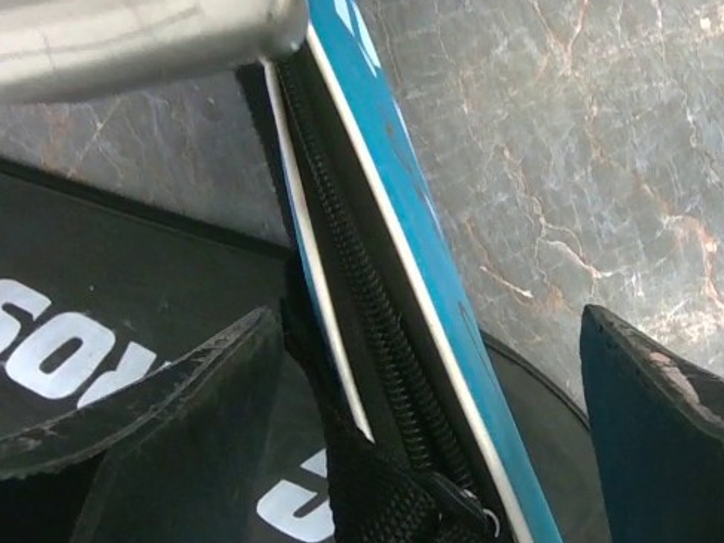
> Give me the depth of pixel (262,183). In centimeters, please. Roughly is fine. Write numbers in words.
thirty-eight centimetres
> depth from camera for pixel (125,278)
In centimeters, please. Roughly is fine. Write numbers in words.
thirty-nine centimetres
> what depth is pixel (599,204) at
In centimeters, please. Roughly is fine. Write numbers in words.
thirty-five centimetres
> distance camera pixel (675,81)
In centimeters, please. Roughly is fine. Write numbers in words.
thirty-four centimetres
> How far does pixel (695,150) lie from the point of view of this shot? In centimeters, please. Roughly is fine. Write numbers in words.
thirty-four centimetres
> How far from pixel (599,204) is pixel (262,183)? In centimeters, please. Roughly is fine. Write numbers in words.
nineteen centimetres
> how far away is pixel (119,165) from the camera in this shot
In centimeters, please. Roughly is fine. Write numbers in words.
thirty-nine centimetres
